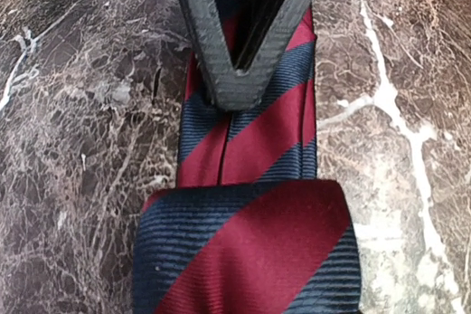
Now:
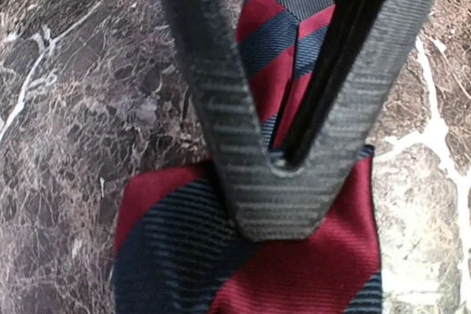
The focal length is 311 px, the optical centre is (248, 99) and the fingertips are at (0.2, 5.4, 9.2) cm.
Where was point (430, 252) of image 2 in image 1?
[389, 201]
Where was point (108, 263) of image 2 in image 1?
[90, 230]
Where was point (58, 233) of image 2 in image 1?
[44, 208]
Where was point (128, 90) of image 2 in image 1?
[105, 77]
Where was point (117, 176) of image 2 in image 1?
[96, 151]
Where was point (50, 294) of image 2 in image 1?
[38, 267]
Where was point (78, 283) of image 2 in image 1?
[64, 253]
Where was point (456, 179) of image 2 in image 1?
[408, 135]
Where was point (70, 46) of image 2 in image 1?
[49, 43]
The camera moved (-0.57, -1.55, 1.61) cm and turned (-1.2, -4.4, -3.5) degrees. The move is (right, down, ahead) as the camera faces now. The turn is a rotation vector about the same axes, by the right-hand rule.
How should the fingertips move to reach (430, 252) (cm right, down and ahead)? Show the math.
Match in image 1: (389, 201)
Lens distortion: too large to triangulate
Depth by eye ≈ 9.7 cm
Right of the camera ≈ 7.2 cm
Down from the camera ≈ 6.0 cm
Offset = (right, down, depth) − fingertips = (7.2, 6.0, 9.7) − (0.2, 5.4, 9.2) = (7.0, 0.6, 0.5) cm
If I closed now, would that point be between the fingertips? no
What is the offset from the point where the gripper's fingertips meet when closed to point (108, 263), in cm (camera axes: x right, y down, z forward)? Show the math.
Match in image 1: (90, 230)
Lens distortion: too large to triangulate
Depth by eye ≈ 10.2 cm
Right of the camera ≈ -5.5 cm
Down from the camera ≈ 6.4 cm
Offset = (right, down, depth) − fingertips = (-5.5, 6.4, 10.2) − (0.2, 5.4, 9.2) = (-5.7, 1.0, 1.0) cm
If I closed now, would that point be between the fingertips? no
